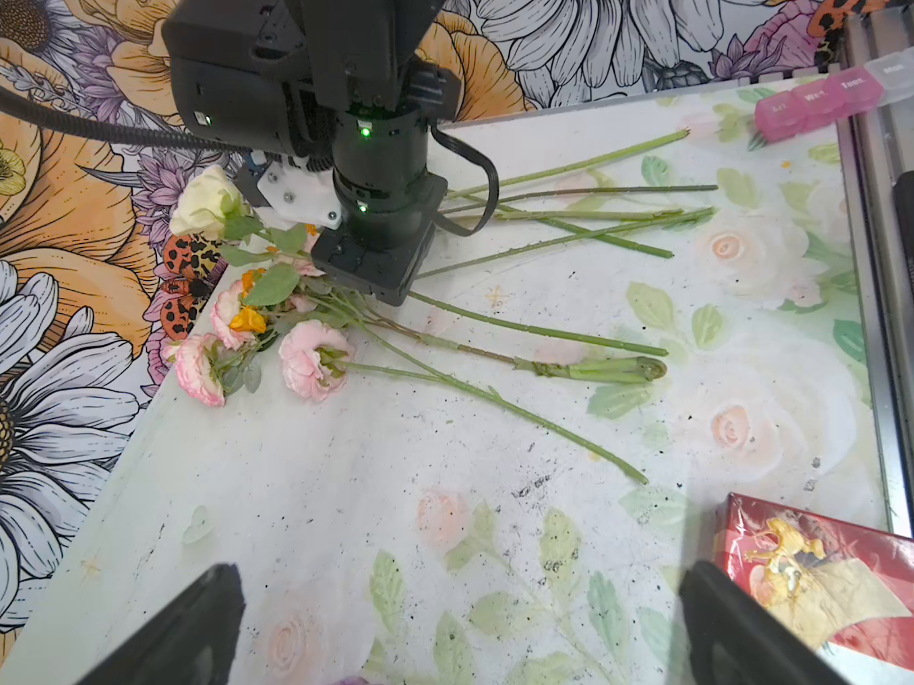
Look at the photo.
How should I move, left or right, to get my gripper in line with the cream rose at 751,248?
For the cream rose at 751,248, it's right.
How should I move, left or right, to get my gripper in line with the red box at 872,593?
For the red box at 872,593, it's right.
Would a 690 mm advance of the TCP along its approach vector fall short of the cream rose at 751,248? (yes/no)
No.
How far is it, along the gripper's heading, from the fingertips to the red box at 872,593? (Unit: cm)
Looks like 8.3 cm.
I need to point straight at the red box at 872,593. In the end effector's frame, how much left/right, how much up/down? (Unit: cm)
Move 20.4 cm right and 12.0 cm down.
